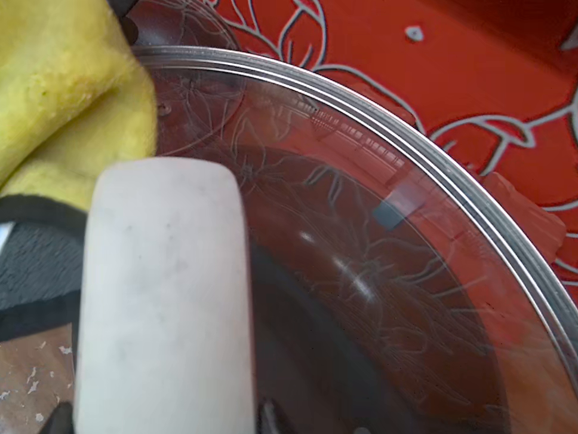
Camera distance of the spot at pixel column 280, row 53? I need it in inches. 24.2
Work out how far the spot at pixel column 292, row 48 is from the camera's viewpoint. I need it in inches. 23.6
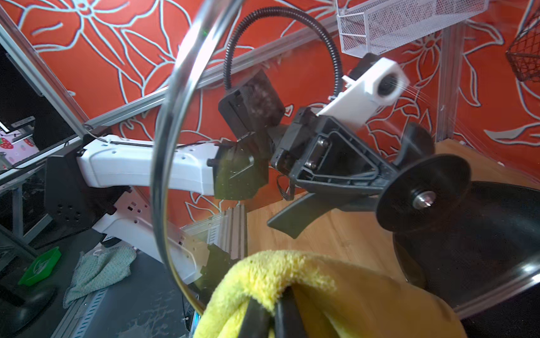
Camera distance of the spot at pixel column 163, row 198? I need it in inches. 5.0
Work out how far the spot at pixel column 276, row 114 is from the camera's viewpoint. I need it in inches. 10.6
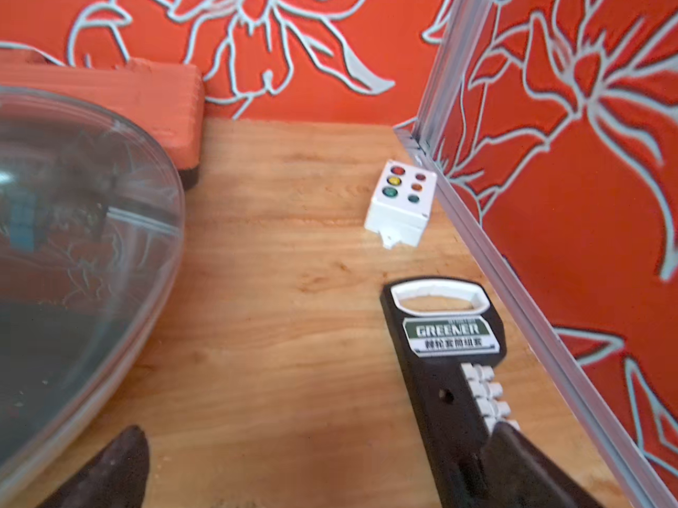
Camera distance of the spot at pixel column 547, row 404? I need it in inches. 10.6
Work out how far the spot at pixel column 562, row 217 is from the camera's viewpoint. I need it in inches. 14.4
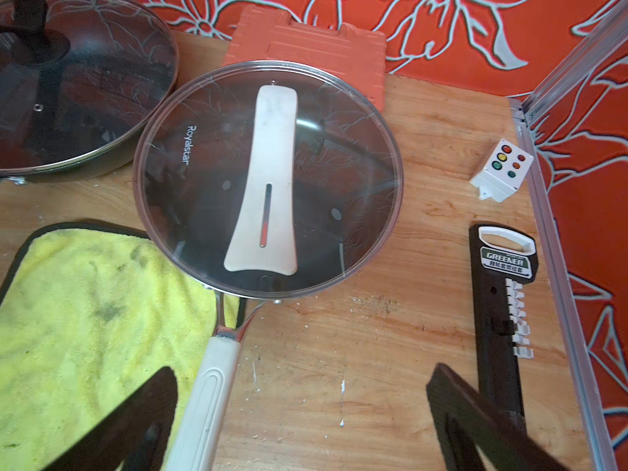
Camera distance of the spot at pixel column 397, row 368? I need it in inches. 12.9
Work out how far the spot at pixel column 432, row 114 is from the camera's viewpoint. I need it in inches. 19.7
